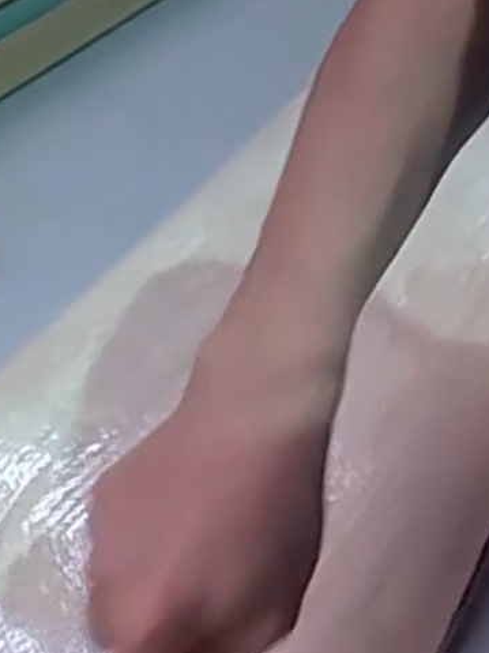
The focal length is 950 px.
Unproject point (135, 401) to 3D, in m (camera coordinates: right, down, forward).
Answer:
(-0.066, 0.045, 0.578)

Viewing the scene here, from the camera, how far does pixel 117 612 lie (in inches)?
12.83

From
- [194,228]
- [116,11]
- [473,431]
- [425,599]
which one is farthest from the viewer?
[116,11]

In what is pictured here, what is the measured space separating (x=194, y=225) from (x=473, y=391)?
24.2 centimetres

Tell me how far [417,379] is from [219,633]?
0.275 m

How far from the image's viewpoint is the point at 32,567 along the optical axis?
509 mm

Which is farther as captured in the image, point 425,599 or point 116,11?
point 116,11

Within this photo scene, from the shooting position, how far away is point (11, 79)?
2.866 ft

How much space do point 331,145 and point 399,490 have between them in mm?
215

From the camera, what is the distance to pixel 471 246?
0.649 m

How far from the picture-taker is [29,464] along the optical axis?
0.547 m

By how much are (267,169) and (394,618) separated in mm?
360

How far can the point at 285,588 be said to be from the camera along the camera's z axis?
0.337 m

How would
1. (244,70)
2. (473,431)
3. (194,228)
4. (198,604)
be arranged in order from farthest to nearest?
(244,70) → (194,228) → (473,431) → (198,604)

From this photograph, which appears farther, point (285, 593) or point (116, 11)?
point (116, 11)

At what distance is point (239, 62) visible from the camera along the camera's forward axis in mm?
1056

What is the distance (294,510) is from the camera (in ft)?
1.102

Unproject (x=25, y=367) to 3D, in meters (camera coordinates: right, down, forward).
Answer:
(-0.139, 0.025, 0.603)

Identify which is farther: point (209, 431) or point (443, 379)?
point (443, 379)

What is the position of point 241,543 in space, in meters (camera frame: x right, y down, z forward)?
(-0.001, 0.073, 0.328)

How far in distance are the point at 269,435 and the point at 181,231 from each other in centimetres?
38.1

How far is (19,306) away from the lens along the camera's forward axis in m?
0.720

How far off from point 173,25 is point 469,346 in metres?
0.573
